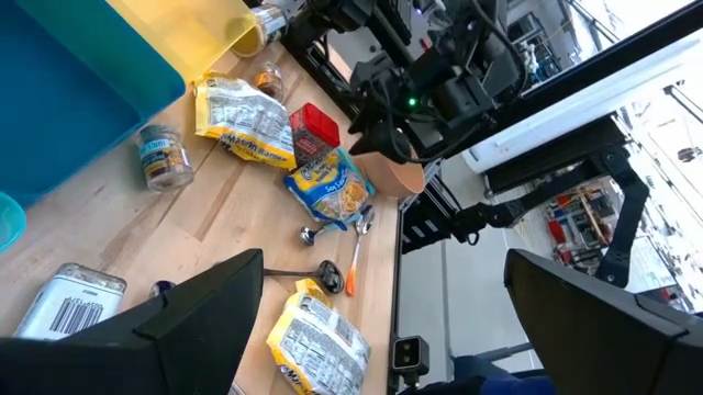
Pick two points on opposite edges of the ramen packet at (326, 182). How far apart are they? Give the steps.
Real size ≈ 10.4 cm
Endpoints: (311, 163), (355, 217)
Apparent size = √((355 - 311)² + (217 - 163)²) = 70 px
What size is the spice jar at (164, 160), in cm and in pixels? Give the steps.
Real size ≈ 6.4 cm
Endpoints: (154, 123), (173, 189)
Apparent size = √((173 - 154)² + (189 - 123)²) = 69 px
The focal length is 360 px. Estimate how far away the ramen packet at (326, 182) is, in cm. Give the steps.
Depth = focal length · real size / apparent size = 360 · 10.4 / 70 = 53.5 cm
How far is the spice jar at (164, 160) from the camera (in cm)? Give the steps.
Depth = focal length · real size / apparent size = 360 · 6.4 / 69 = 33.4 cm
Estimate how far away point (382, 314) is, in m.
0.548
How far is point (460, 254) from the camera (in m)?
3.009
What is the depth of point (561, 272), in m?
0.086
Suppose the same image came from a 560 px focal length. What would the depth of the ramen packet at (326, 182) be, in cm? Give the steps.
Depth = focal length · real size / apparent size = 560 · 10.4 / 70 = 83.2 cm
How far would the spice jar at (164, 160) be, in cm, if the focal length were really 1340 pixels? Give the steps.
Depth = focal length · real size / apparent size = 1340 · 6.4 / 69 = 124.3 cm
